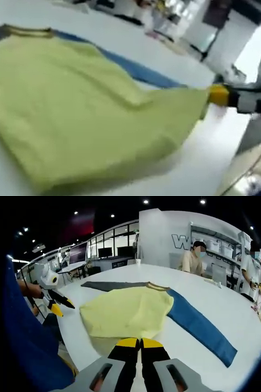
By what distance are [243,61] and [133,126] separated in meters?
5.55

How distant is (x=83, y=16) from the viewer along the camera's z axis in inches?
35.49

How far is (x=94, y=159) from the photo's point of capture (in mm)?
187

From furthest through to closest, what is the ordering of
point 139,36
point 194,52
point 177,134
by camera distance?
point 194,52, point 139,36, point 177,134

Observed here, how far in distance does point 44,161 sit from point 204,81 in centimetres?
101.9

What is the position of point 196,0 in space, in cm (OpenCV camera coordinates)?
(177.1, -253.1, 439.1)

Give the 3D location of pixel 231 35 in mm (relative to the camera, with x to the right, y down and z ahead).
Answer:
(2928, -1867, 4878)

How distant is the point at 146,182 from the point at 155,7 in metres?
1.83

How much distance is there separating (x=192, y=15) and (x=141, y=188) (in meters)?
5.21

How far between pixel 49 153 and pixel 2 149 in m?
0.05

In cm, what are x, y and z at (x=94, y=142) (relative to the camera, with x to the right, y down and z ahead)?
(-4.0, 5.0, 21.5)

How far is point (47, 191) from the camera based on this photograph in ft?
0.48

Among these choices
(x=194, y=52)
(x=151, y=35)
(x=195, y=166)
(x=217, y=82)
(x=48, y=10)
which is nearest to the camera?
(x=195, y=166)

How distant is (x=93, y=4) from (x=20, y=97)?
102.06 inches

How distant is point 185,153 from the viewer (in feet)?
1.05

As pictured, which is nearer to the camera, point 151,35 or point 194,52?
point 151,35

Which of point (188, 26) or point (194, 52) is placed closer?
point (194, 52)

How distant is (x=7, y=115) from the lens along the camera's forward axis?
18.3cm

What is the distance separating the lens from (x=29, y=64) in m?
0.29

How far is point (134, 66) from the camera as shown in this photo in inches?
21.97

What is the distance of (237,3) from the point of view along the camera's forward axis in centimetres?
447.6

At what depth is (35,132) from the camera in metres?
0.18

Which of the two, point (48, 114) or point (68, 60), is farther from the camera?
point (68, 60)
